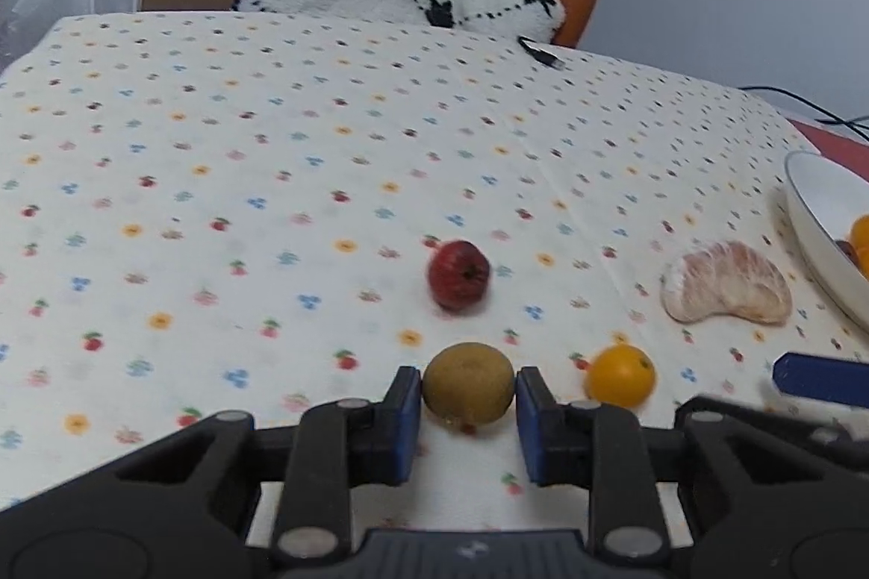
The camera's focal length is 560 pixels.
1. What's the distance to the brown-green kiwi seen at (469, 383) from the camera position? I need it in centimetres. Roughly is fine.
15 centimetres
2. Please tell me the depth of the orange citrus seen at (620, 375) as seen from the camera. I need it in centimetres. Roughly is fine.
19 centimetres
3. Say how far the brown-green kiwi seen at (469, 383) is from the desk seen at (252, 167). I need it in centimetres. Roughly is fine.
16 centimetres
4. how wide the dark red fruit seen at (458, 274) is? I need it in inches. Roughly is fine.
1 inch
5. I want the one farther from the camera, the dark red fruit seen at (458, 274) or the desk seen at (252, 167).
the desk
